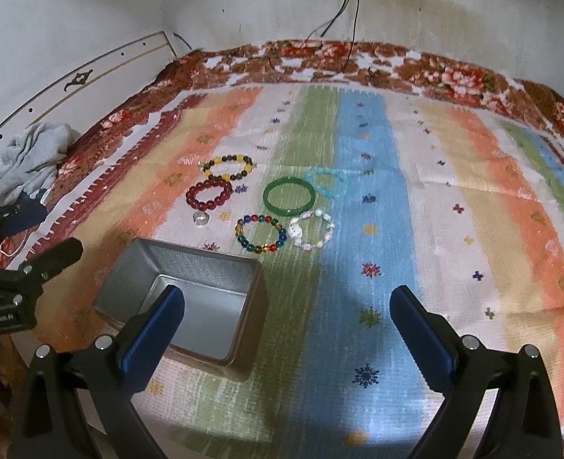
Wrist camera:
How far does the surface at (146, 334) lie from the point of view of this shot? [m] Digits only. 0.074
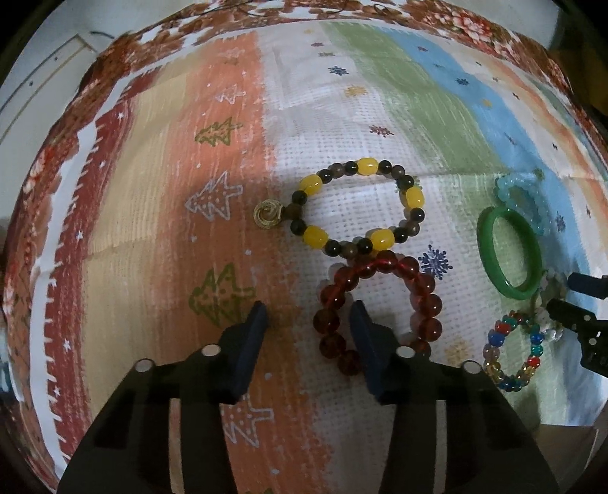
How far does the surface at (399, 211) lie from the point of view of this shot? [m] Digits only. 0.142
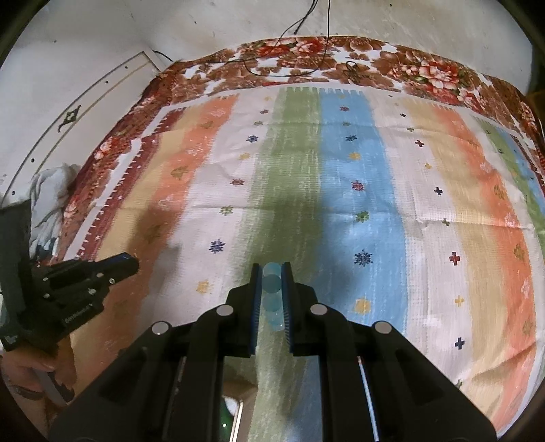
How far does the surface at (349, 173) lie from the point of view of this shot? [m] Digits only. 0.311
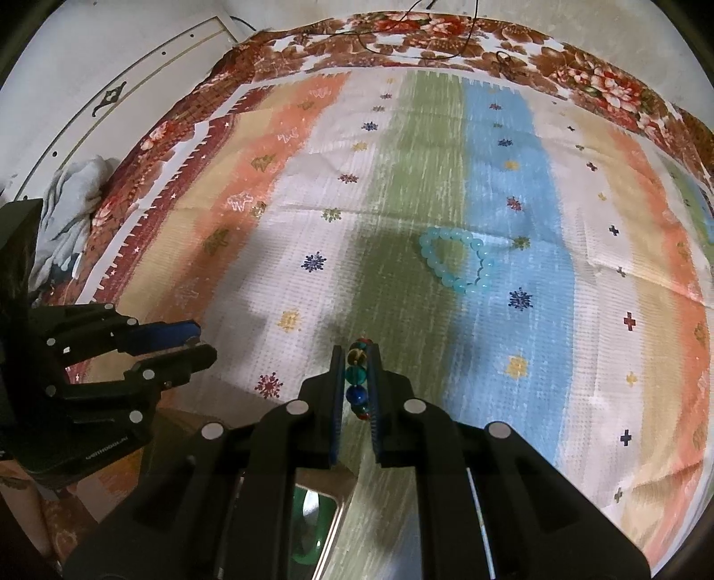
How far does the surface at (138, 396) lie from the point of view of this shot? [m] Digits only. 0.093
